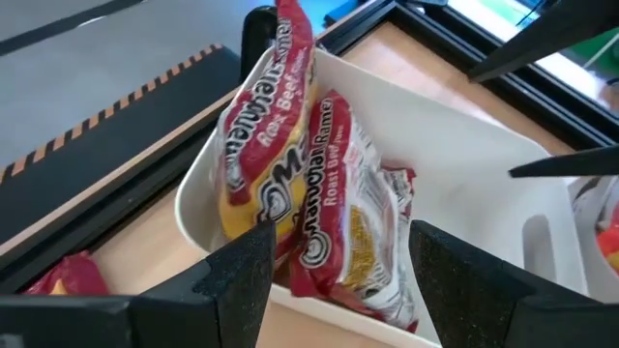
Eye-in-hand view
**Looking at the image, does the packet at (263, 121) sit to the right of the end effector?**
no

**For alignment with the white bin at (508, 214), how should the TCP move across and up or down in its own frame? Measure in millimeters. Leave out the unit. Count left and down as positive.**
(-130, 46)

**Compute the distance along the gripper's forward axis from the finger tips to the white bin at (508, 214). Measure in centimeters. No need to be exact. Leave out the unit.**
10

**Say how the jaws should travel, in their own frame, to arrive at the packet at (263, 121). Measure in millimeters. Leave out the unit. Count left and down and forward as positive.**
(29, -35, 22)

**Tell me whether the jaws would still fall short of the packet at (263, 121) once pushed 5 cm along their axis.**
no

